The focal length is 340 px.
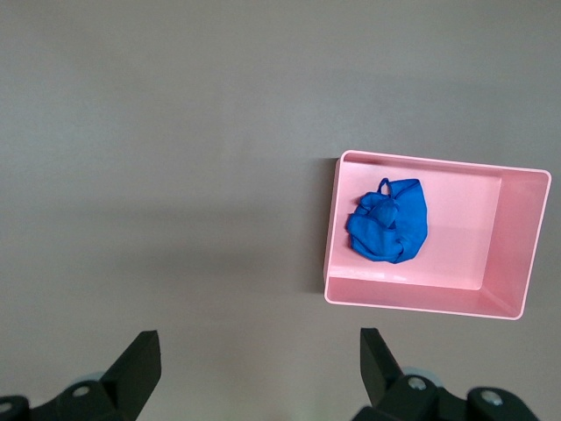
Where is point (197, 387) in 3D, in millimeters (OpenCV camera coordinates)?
(-172, 354, 681)

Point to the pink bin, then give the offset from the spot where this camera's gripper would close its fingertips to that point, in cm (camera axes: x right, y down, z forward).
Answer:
(517, 246), offset (40.8, -0.1, 40.4)

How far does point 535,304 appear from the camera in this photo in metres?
0.65

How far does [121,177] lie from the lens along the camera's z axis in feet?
2.03

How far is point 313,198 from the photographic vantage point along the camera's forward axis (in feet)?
2.04

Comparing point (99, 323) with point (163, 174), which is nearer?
point (163, 174)

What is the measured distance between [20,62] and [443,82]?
73.9 centimetres

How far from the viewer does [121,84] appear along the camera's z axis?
59.3 cm

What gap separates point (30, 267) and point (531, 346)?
987 mm

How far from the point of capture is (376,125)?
1.966 ft

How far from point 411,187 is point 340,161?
171 mm

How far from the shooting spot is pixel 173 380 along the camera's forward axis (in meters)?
0.68

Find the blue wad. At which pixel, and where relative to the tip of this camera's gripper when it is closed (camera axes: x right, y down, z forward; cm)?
[387,222], offset (18.9, -4.2, 41.2)

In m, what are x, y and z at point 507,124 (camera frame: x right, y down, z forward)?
(0.398, -0.156, 0.596)

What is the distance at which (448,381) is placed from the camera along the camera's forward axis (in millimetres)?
673

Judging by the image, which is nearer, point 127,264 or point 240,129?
point 240,129

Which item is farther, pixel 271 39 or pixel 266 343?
pixel 266 343

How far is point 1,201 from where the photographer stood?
2.055ft

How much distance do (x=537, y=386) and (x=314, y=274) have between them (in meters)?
0.51
